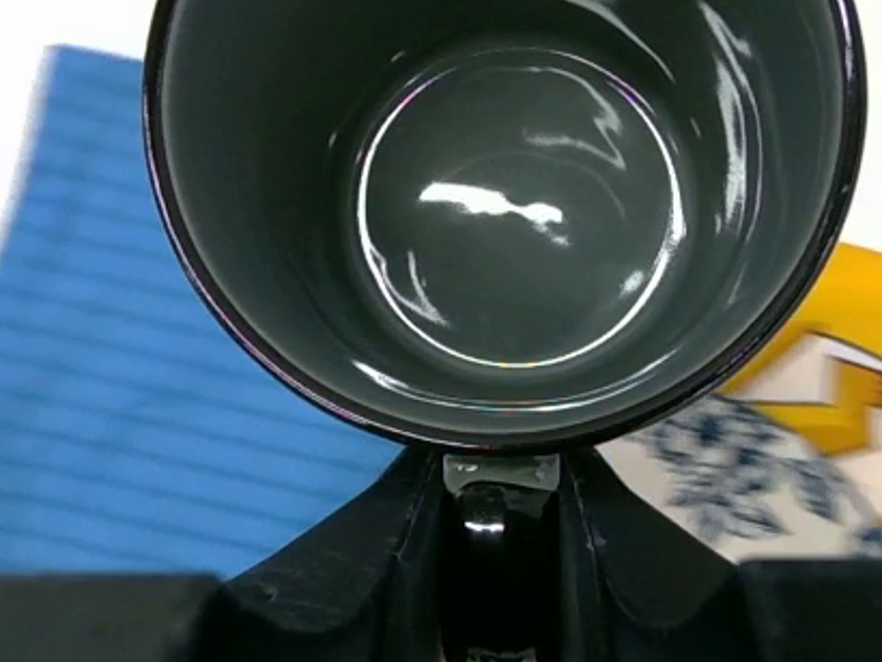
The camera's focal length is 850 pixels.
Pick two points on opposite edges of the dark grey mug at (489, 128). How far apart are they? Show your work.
True size ~ 8.9 cm
Edges: (147, 128), (863, 128)
Size in pixels = 863 - 147 = 716 px
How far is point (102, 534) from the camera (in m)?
0.290
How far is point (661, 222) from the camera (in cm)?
14.2
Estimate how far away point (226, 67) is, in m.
0.113
